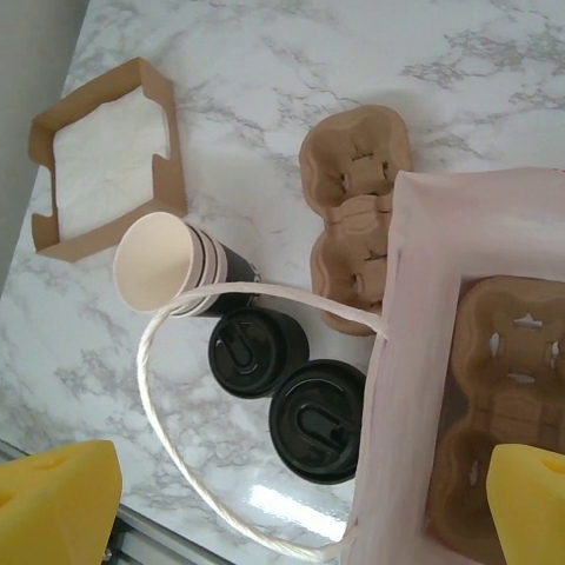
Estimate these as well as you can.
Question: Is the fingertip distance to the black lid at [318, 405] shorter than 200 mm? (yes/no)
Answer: No

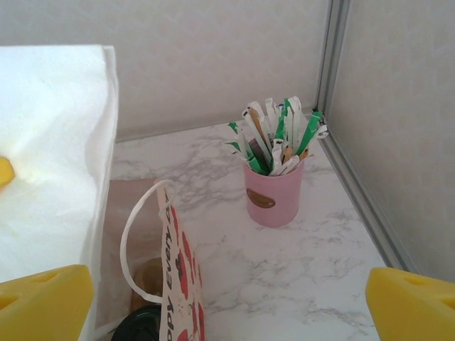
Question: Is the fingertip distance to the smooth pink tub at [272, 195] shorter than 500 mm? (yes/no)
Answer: Yes

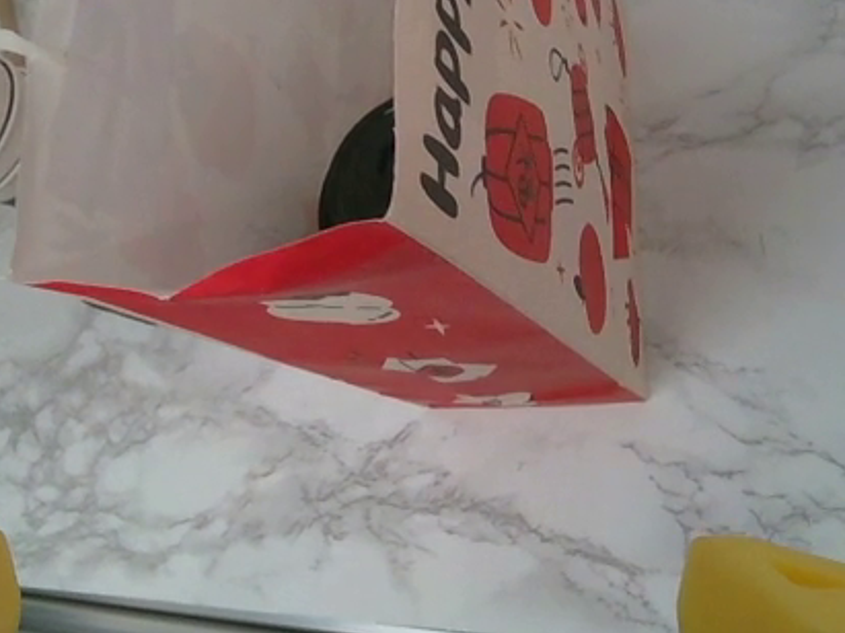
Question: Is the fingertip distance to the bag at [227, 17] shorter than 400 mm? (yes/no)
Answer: Yes

